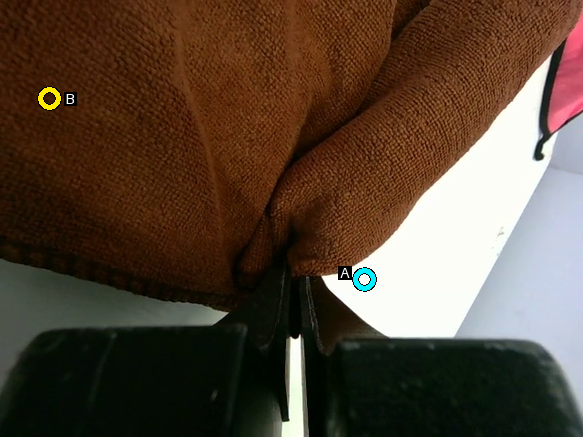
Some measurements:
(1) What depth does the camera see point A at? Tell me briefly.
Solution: I'd say 24.8 centimetres.
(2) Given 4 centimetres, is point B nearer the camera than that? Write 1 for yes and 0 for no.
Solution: 0
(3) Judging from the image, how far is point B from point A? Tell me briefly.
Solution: Estimated: 21.1 centimetres.
